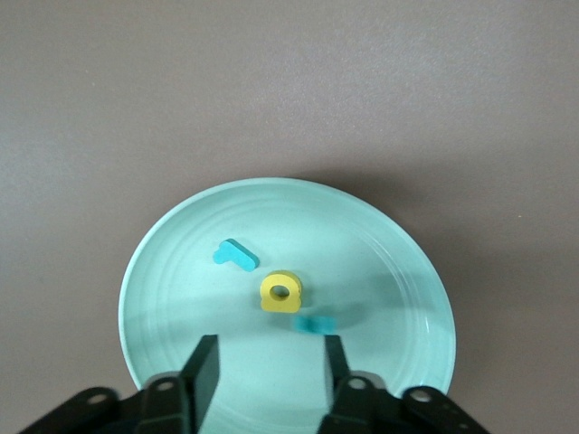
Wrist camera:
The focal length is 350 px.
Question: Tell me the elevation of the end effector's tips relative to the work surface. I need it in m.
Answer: 0.058

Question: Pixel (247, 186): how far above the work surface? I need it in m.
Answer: 0.022

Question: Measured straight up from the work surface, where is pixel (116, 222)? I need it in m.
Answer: 0.000

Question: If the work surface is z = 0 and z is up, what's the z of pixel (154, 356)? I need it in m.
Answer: 0.019

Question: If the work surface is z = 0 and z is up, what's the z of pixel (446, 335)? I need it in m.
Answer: 0.023

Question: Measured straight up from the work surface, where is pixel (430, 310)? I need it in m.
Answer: 0.021

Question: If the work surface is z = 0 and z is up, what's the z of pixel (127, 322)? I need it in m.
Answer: 0.025

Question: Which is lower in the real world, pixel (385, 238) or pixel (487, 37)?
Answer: pixel (487, 37)

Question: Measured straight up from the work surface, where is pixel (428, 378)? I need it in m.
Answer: 0.018

